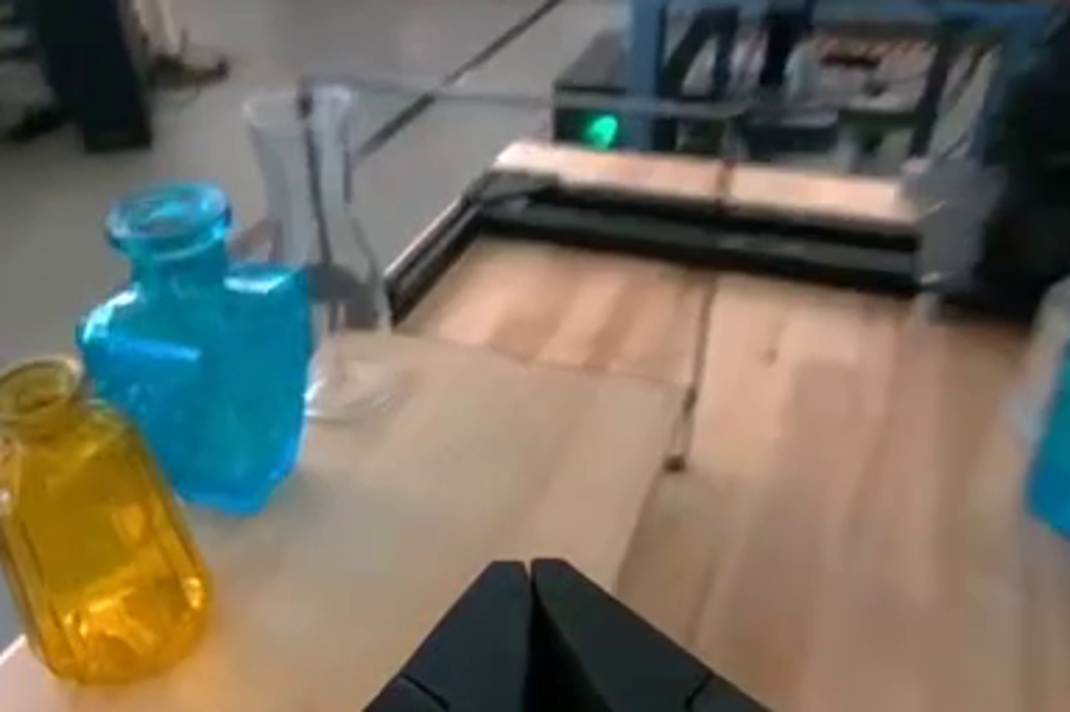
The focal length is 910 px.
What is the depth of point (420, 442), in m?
0.419
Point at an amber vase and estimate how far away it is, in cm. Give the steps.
Position in the image: (90, 534)
Opposite edges: (25, 360), (143, 674)
Size in pixels = √((143 - 25)² + (674 - 360)²) = 335 px
True size ≈ 11.5 cm
Distance = focal length × true size / size in pixels = 910 × 11.5 / 335 = 31.2 cm
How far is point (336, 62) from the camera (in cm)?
370.5
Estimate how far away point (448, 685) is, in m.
0.072
